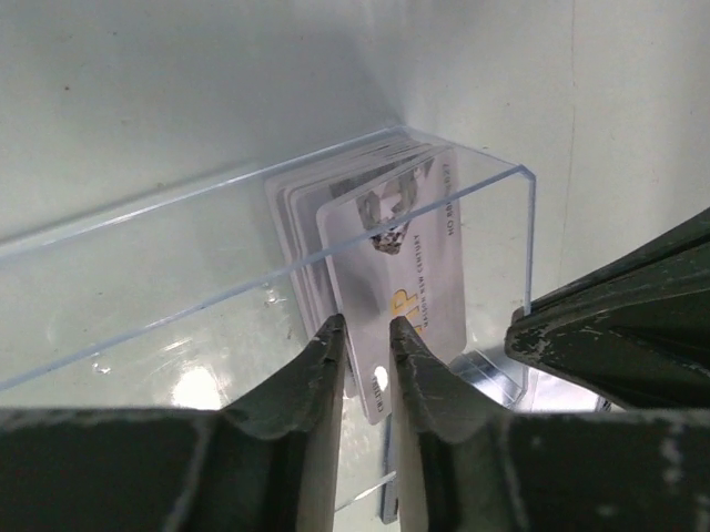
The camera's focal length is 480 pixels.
> which is nearer, the point at (x=658, y=176) or the point at (x=590, y=128)
the point at (x=590, y=128)
> Along the viewing direction, how far away is the point at (x=308, y=405)?
0.081 m
> Quick one: depth of the point at (x=553, y=87)?
0.197 m
> How far into the scene is the point at (x=467, y=67), counting from the camera?
0.175 m
> Can you see whether the point at (x=506, y=302) or the point at (x=432, y=343) is farther from the camera?
the point at (x=506, y=302)
> Can you measure the point at (x=308, y=405) to the point at (x=506, y=302)?
0.186 m
